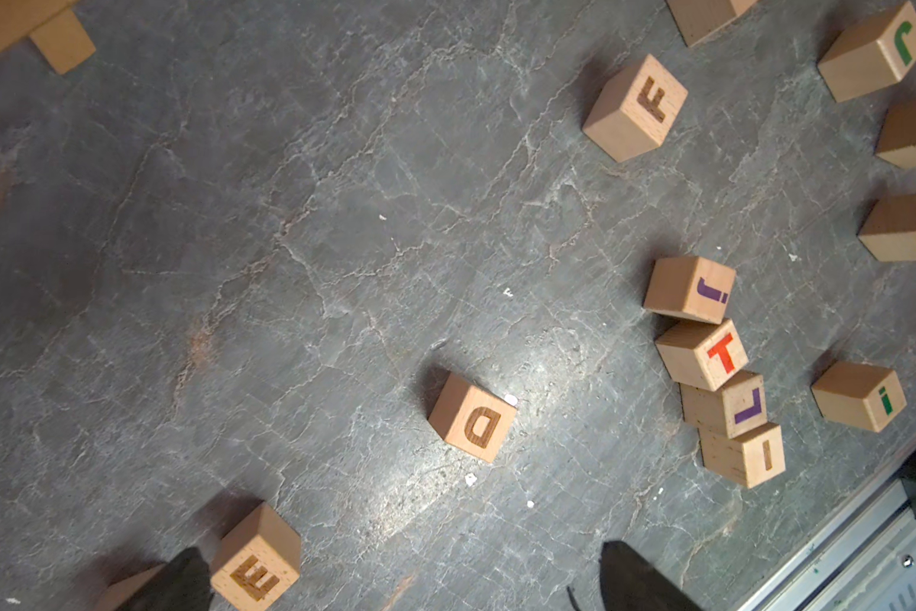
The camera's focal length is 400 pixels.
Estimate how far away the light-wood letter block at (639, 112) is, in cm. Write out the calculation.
Physical size ≈ 4.1 cm
Edge pixels: (606, 83), (666, 135)
Size in the image = √((666 - 606)² + (135 - 83)²) = 79 px
Distance = focal length × physical size / size in the image = 400 × 4.1 / 79 = 20.8 cm
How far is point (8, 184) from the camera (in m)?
0.169
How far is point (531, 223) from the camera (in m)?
0.222
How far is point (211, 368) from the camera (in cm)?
19.5
